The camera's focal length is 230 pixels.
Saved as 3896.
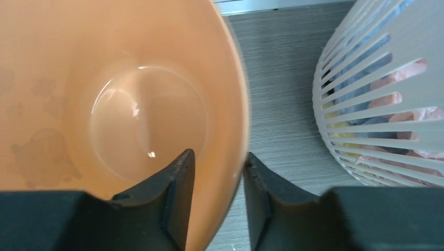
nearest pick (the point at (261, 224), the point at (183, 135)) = The point at (261, 224)
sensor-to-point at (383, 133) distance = 0.178 meters
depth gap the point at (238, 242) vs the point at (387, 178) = 0.137 meters
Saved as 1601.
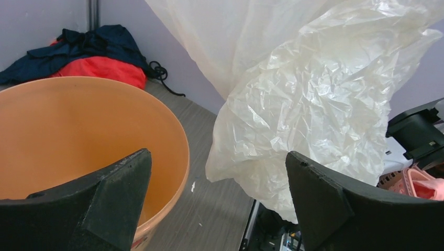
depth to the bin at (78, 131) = 0.365 meters
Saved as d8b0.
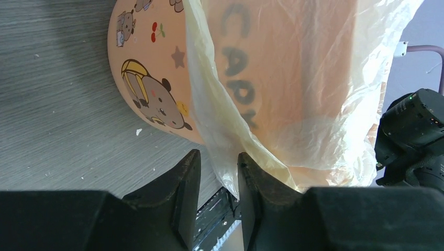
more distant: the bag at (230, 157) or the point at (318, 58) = The bag at (230, 157)
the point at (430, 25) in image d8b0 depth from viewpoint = 0.479 meters
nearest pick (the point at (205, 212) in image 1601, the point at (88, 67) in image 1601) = The point at (205, 212) in image 1601
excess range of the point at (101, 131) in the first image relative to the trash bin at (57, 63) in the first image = 0.036 meters
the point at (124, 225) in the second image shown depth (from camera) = 0.107 meters
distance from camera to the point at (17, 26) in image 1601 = 0.563 meters
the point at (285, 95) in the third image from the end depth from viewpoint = 0.357 meters
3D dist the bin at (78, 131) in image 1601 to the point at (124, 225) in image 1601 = 0.321 meters
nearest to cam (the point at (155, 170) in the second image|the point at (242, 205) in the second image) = The point at (155, 170) in the second image
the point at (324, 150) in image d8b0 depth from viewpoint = 0.124 meters
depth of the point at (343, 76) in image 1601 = 0.204 meters
